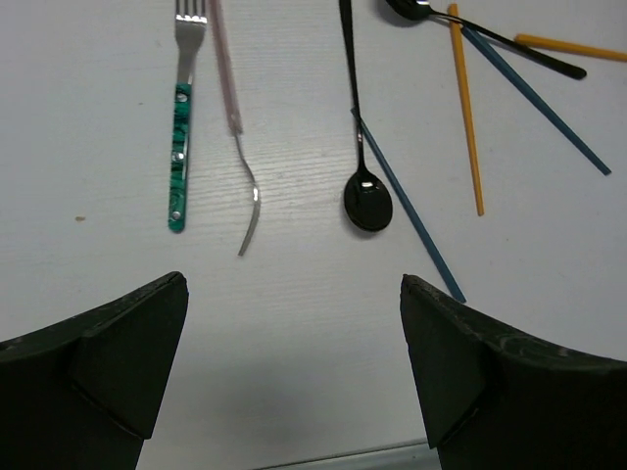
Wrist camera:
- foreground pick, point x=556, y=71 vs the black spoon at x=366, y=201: The black spoon at x=366, y=201.
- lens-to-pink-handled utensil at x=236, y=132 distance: 30.7 centimetres.
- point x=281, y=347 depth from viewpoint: 30.3 centimetres.
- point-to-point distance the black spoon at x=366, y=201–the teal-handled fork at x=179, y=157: 14.8 centimetres.
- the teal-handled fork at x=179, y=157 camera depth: 29.5 centimetres.
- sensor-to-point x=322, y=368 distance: 30.6 centimetres.
